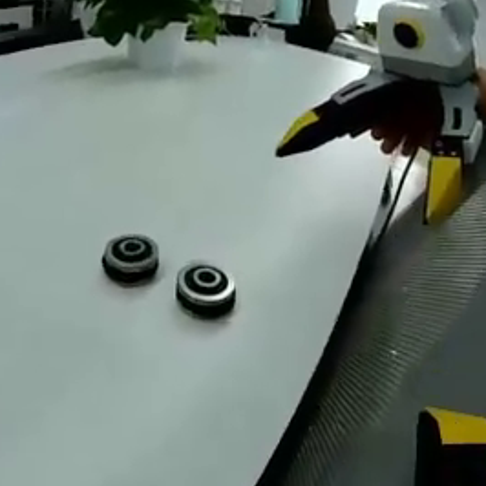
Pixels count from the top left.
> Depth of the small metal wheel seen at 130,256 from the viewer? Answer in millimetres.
283 millimetres.
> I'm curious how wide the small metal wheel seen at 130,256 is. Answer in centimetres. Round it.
4 centimetres.
